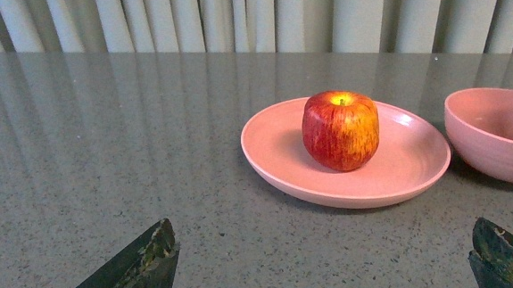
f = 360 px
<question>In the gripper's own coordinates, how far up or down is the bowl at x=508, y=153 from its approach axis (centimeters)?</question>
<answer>down 7.7</answer>
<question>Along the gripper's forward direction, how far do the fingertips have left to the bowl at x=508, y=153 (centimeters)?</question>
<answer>16.7</answer>
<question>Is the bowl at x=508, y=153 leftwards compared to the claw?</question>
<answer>No</answer>
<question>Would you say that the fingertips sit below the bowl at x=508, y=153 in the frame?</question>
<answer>Yes</answer>
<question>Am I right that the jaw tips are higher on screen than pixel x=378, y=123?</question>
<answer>No</answer>
